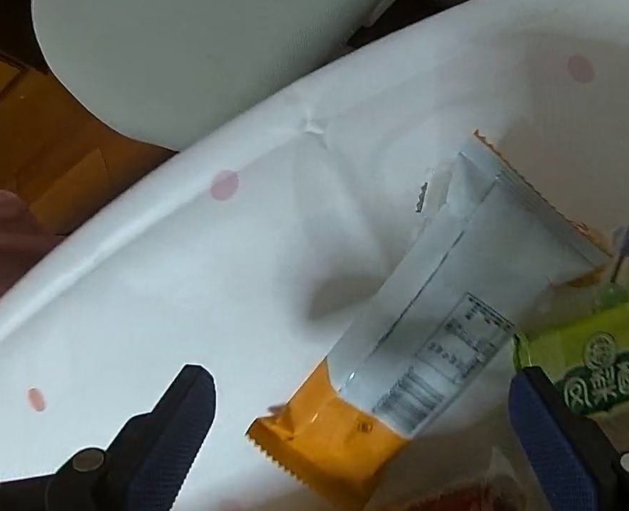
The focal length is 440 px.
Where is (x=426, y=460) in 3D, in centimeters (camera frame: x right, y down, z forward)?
(4.0, 7.6, 14.6)

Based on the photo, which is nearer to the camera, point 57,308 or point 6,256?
point 57,308

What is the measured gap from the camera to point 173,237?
0.165 metres

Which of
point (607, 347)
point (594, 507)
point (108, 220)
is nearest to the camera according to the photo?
point (594, 507)

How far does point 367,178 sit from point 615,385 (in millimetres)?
114

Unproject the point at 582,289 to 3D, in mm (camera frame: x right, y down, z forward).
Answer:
(95, 12, 135)

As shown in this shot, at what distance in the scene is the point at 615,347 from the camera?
120 mm

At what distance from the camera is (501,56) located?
0.141 metres

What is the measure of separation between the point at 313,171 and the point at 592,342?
4.50 inches

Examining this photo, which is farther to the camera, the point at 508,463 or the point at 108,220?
the point at 108,220

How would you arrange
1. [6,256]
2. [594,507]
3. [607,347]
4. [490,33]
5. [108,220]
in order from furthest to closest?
[6,256], [108,220], [490,33], [607,347], [594,507]

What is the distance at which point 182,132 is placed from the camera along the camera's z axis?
1.244ft

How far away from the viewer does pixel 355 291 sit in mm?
151

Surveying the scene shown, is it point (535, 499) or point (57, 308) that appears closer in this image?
point (535, 499)

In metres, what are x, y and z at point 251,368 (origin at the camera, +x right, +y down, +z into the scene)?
(-0.024, 0.042, 0.158)

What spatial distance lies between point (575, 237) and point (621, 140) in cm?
6.9

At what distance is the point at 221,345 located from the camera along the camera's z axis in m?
0.161

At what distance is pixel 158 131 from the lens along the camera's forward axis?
1.267 ft

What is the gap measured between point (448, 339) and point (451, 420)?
0.049 metres

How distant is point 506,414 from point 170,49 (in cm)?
41.3

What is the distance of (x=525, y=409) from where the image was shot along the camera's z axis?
3.68 inches

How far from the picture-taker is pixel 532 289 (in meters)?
0.104
